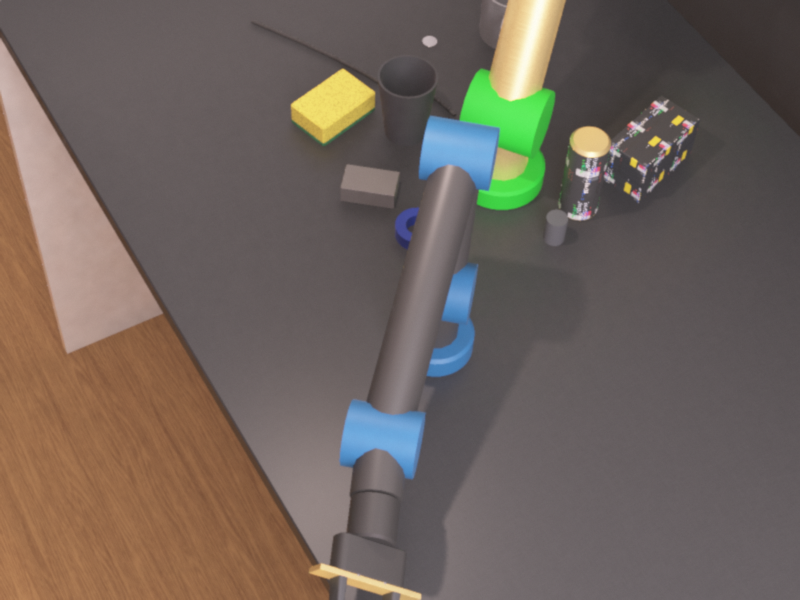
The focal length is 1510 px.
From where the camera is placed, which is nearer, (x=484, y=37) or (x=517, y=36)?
(x=517, y=36)

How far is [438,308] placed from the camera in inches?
66.21

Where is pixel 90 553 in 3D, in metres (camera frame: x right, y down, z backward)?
(-0.555, 0.455, -2.703)

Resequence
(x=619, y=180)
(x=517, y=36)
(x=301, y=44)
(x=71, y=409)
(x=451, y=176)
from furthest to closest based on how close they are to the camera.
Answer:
(x=71, y=409) > (x=301, y=44) > (x=619, y=180) > (x=517, y=36) > (x=451, y=176)

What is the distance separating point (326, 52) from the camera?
86.28 inches

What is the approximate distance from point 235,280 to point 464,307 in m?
0.34

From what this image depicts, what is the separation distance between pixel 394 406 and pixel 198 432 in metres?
1.28

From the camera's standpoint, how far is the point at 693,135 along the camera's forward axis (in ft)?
6.77

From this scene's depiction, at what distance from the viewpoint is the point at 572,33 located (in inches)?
88.25

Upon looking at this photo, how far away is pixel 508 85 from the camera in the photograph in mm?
1915

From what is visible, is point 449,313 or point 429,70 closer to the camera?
point 449,313

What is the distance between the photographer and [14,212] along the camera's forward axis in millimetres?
3167

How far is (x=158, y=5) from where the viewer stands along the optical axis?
2.25 m

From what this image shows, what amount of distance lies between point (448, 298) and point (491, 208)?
0.979 ft

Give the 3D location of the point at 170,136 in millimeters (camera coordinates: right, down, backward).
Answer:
(-319, -227, -2092)

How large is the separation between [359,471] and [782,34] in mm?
1090

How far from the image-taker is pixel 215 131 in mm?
2100
